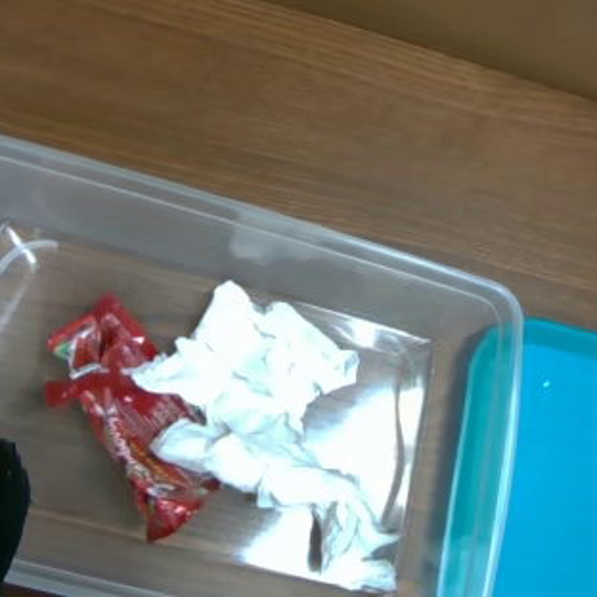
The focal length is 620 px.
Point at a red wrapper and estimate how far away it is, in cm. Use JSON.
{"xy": [102, 345], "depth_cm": 35.2}
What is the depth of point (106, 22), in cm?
45.4
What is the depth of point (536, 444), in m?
0.410
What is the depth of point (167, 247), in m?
0.378
